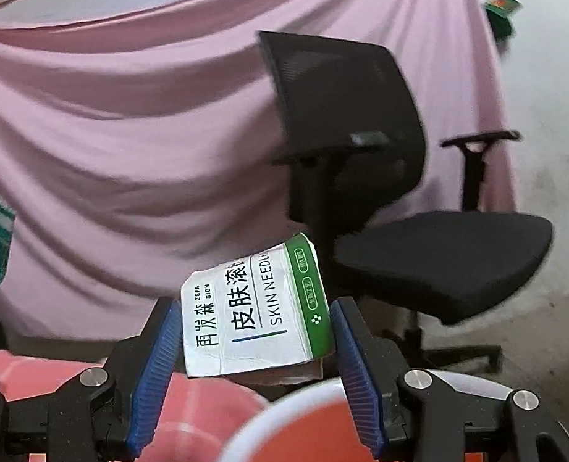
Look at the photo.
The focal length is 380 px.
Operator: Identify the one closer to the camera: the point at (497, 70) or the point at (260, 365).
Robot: point at (260, 365)
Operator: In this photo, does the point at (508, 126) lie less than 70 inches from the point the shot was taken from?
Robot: yes
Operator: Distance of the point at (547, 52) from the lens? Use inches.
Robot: 42.6
